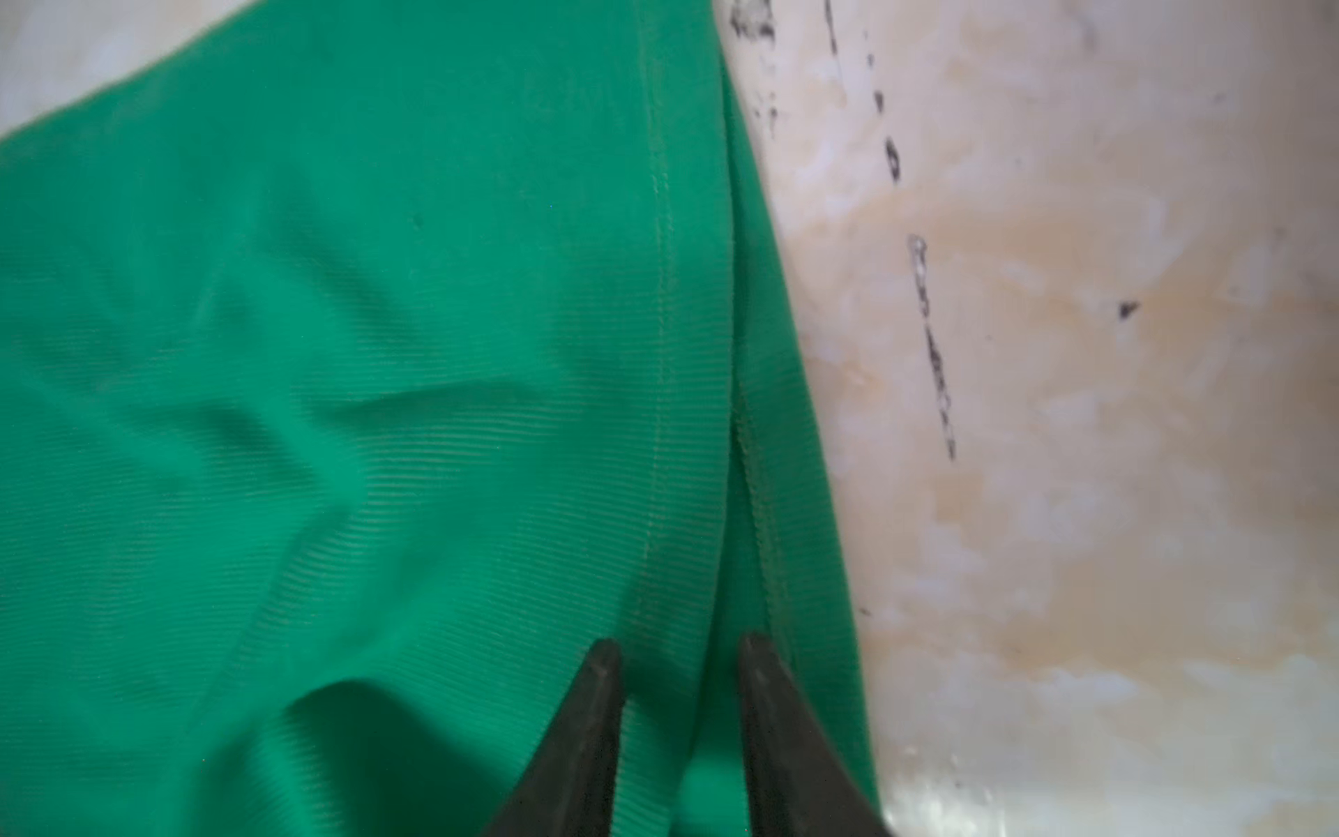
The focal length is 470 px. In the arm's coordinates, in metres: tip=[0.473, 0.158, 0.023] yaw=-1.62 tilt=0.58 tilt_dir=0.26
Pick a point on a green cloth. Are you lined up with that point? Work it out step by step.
Green cloth: at (681, 653)
Where the gripper would land: (673, 675)
Gap right in the picture ≈ 0.002 m
Gap up in the picture ≈ 0.004 m
Picture right, in the arm's axes = (cos(yaw), sin(yaw)) = (cos(-1.62), sin(-1.62)) = (-0.049, -0.999)
Picture up, in the arm's axes = (-sin(yaw), cos(yaw)) = (0.999, -0.049)
Move = gap right · picture right + gap up · picture up = 0.002 · (-0.049, -0.999) + 0.004 · (0.999, -0.049) = (0.004, -0.002) m
Goal = tip + move = (0.473, 0.158) + (0.004, -0.002) = (0.477, 0.156) m
Distance to move = √(0.004² + (-0.002)²) = 0.004 m
Lined up (within 0.02 m)? 0.004 < 0.02, so yes
